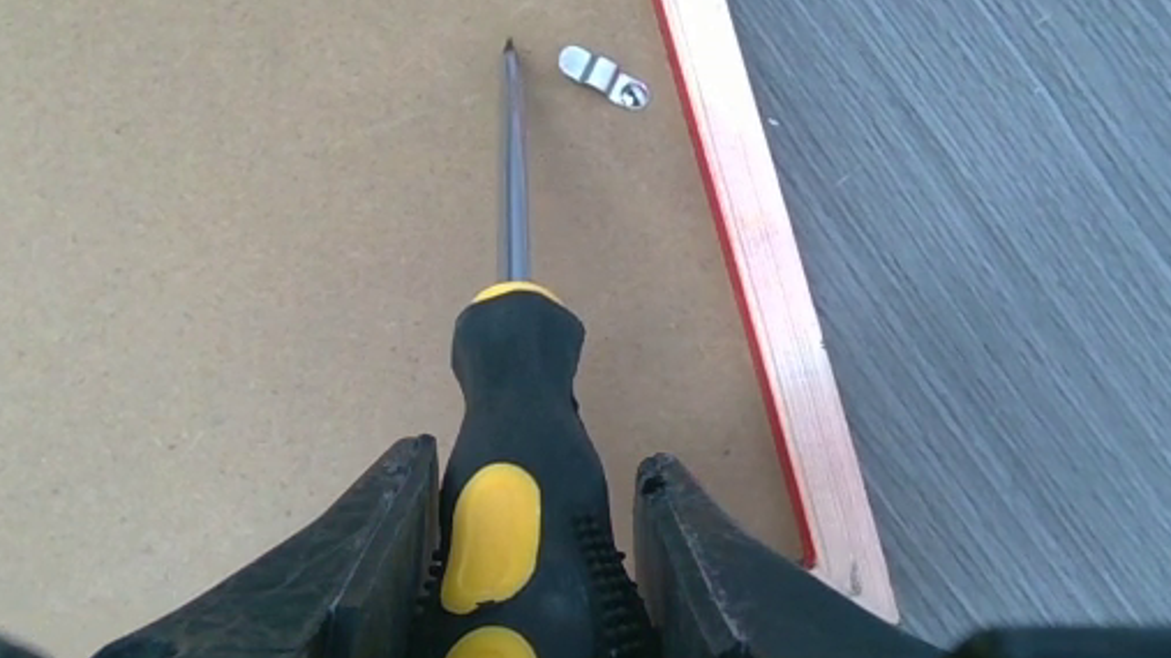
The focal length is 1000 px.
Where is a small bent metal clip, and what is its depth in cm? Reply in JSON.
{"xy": [592, 70], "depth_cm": 23.9}
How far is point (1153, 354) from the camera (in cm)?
24.8
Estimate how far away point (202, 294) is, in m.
0.23
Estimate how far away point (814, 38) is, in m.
0.26
